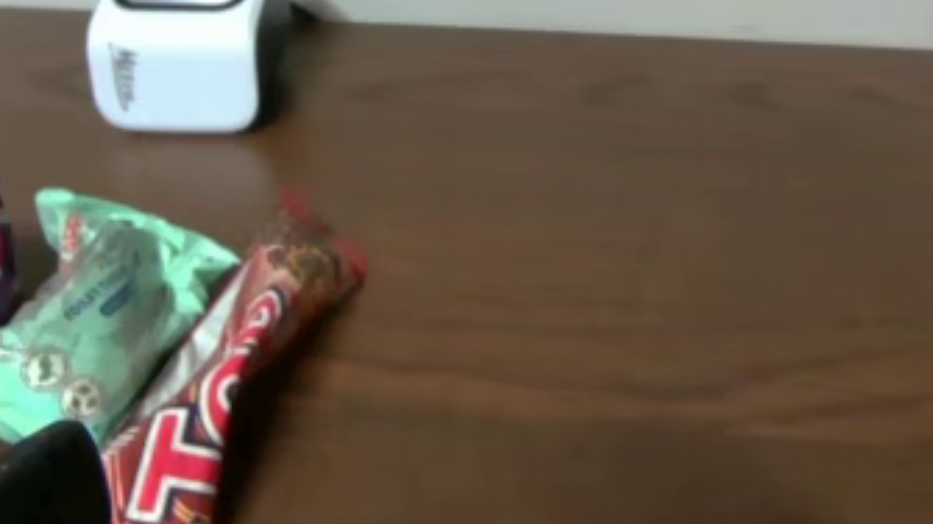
the pale green packet less than 13 centimeters from the end effector fingertips
Answer: nope
